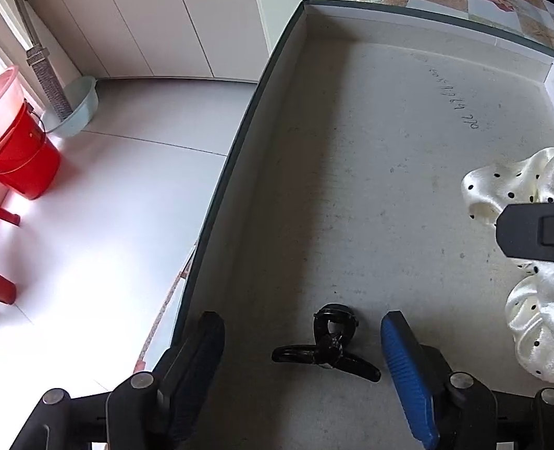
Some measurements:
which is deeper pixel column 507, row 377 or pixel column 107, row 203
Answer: pixel column 107, row 203
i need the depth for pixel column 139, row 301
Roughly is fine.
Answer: approx. 79 centimeters
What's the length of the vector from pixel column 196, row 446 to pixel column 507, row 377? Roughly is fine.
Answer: approx. 14 centimeters
